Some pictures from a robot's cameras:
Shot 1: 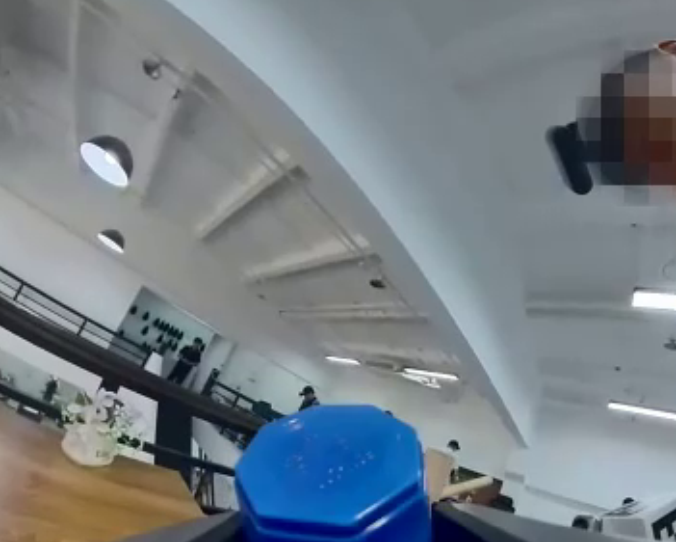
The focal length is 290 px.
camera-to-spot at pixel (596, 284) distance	2.65 m
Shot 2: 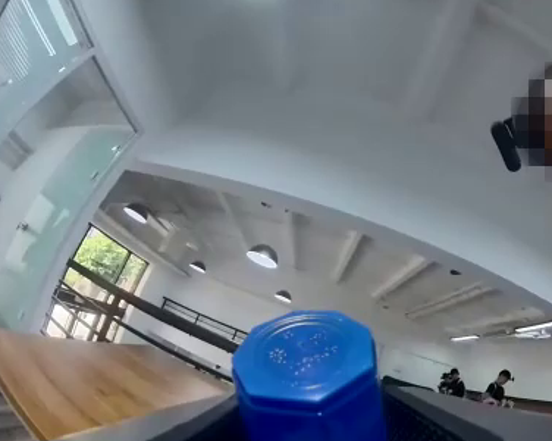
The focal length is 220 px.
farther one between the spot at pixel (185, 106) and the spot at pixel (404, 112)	the spot at pixel (185, 106)
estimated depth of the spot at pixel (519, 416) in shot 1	3.19 m
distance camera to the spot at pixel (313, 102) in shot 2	2.56 m
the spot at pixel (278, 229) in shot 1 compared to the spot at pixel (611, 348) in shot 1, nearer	the spot at pixel (611, 348) in shot 1
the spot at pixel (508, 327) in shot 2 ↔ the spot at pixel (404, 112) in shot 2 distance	5.16 m
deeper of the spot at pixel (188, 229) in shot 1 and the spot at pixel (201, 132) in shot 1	the spot at pixel (188, 229) in shot 1
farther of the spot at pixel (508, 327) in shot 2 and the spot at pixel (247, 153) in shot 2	the spot at pixel (508, 327) in shot 2
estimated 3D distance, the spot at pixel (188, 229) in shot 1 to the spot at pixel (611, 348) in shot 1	7.71 m
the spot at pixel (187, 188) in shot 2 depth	5.48 m
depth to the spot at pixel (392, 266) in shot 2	4.79 m
